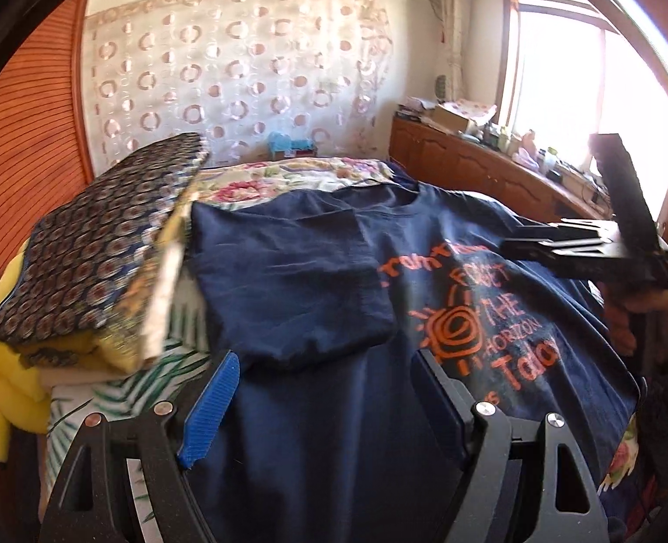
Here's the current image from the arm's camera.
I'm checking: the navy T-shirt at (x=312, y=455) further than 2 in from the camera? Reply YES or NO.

YES

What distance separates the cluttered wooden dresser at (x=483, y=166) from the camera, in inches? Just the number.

52.9

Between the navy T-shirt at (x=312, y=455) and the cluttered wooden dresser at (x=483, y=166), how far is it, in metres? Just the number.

1.689

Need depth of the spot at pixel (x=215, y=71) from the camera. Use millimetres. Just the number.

1287

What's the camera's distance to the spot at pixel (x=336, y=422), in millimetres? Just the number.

127

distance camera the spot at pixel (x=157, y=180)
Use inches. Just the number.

7.6

